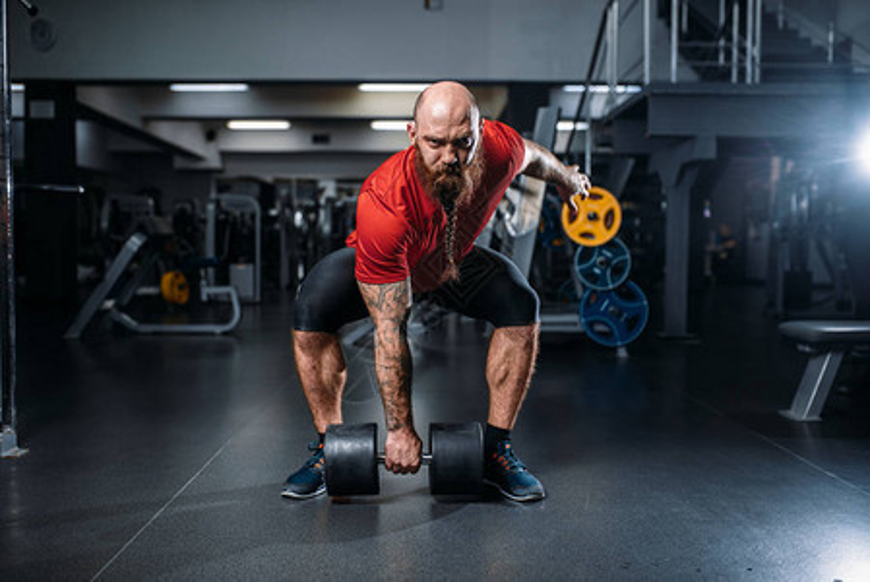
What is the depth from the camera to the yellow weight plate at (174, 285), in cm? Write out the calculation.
Edge pixels: (174, 269), (174, 304)
True size across the view ≈ 26.1 cm
Apparent size = 304 − 269 = 35 px
Focal length ≈ 710 px
Distance = focal length × true size / apparent size = 710 × 26.1 / 35 = 529.5 cm
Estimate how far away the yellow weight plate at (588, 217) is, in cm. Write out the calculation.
Edge pixels: (560, 216), (622, 216)
True size across the view ≈ 28.9 cm
Apparent size = 622 − 560 = 62 px
Distance = focal length × true size / apparent size = 710 × 28.9 / 62 = 331.0 cm
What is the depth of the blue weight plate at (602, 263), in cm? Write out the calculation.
Edge pixels: (572, 264), (632, 264)
True size across the view ≈ 29.0 cm
Apparent size = 632 − 572 = 60 px
Distance = focal length × true size / apparent size = 710 × 29.0 / 60 = 343.2 cm
